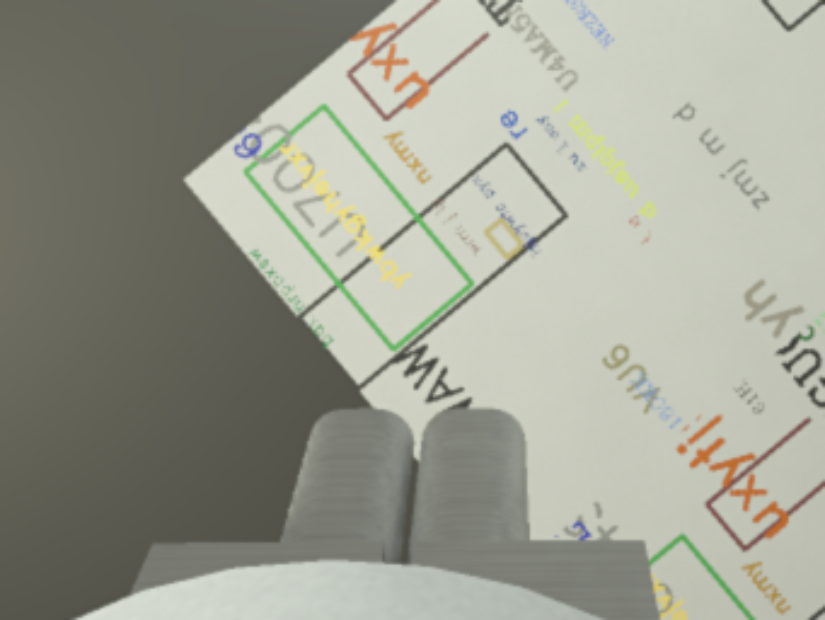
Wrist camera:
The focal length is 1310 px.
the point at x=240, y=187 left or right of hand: Left
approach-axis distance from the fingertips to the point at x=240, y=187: 168mm
